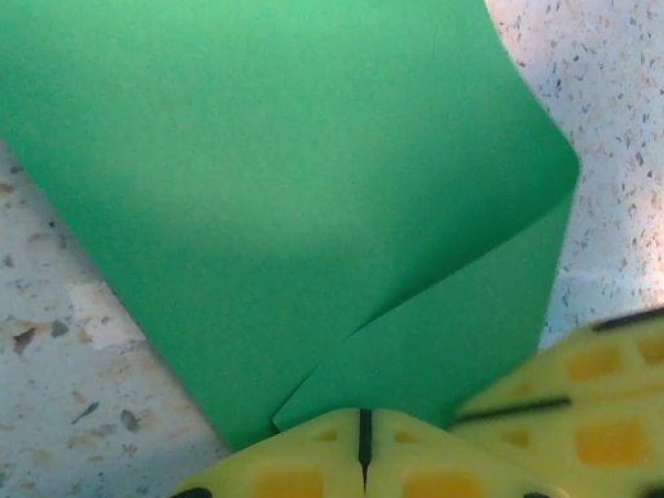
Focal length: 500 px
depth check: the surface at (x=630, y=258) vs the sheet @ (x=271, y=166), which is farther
surface at (x=630, y=258)
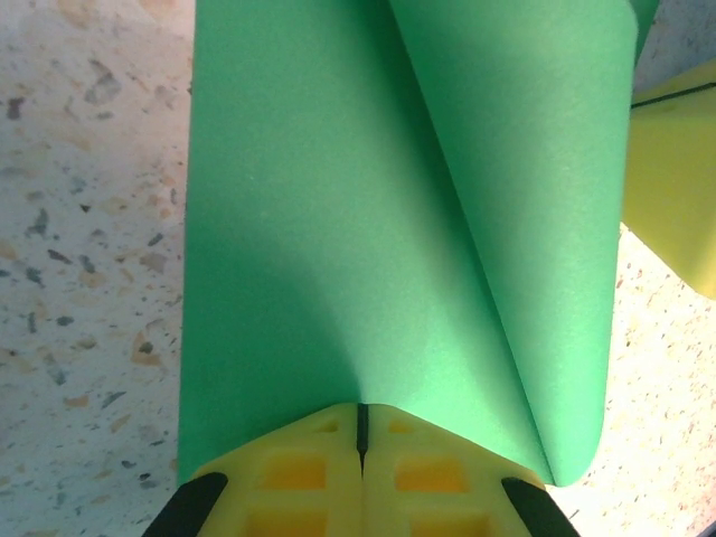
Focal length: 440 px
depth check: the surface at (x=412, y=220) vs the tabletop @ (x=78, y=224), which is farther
surface at (x=412, y=220)
